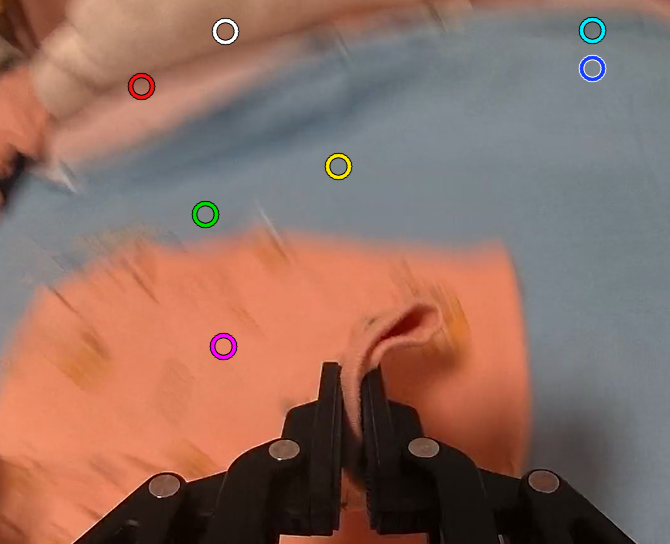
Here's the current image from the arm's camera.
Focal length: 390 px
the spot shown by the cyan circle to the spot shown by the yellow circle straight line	28 cm
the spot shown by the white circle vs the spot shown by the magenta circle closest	the spot shown by the magenta circle
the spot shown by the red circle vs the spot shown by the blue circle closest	the spot shown by the blue circle
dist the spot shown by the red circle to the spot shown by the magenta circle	39 cm
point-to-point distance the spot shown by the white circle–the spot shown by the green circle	21 cm
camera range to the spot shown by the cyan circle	24 cm
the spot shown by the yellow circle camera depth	29 cm
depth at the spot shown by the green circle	31 cm
